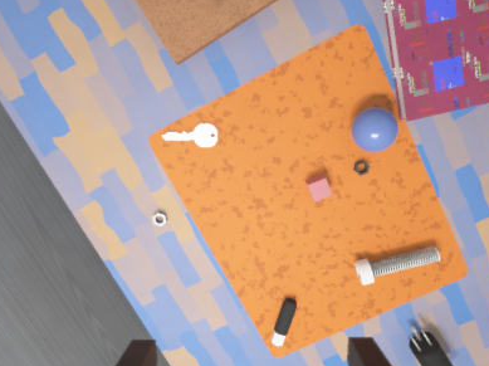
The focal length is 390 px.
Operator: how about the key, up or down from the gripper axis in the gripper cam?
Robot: Up
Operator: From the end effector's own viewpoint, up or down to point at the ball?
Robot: Up
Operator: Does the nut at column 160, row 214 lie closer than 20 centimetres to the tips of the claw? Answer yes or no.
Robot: No
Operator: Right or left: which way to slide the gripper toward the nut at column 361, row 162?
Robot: Right
